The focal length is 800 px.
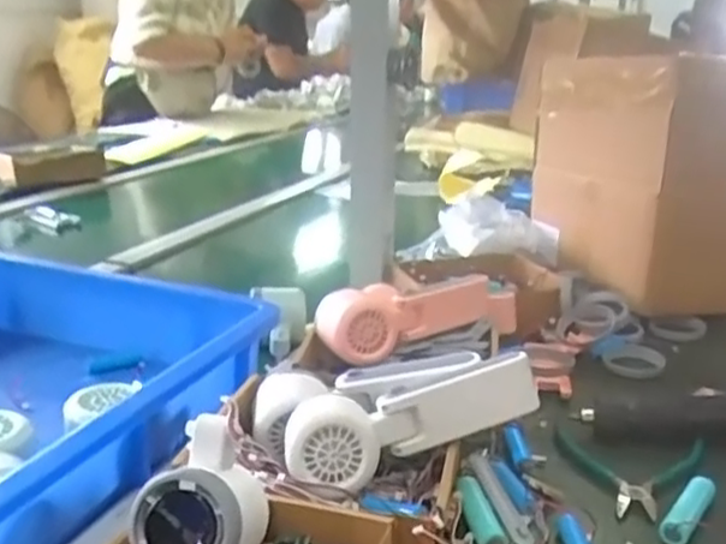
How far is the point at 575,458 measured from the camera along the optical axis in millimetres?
596

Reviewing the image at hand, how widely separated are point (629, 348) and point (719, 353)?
0.355 ft

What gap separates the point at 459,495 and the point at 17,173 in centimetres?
115.5

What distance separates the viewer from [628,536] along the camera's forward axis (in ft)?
1.65

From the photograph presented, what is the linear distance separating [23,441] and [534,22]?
2013 millimetres

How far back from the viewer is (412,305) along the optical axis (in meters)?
0.69

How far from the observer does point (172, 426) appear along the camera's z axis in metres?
0.59

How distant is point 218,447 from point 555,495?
25.0cm

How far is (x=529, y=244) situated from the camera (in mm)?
993

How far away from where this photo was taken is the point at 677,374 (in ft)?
2.53

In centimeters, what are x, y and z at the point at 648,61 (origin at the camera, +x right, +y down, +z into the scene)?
(30.3, -22.3, 83.7)

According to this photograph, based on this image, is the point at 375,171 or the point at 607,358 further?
the point at 375,171

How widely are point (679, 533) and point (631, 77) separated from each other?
531 millimetres

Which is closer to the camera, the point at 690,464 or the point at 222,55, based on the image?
the point at 690,464

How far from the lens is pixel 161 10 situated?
227.6 centimetres

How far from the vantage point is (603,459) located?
0.60 metres

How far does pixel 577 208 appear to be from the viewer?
3.294 ft

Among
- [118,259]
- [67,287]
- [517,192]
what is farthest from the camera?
[517,192]

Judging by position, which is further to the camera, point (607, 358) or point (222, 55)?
point (222, 55)

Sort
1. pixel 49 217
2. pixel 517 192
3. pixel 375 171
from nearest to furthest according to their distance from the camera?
pixel 375 171
pixel 49 217
pixel 517 192

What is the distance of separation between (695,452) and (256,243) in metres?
1.21

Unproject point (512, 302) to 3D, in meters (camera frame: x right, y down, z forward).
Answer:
(0.148, 0.030, 0.780)

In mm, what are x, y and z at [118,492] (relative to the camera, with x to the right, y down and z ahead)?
(-162, 147, 537)
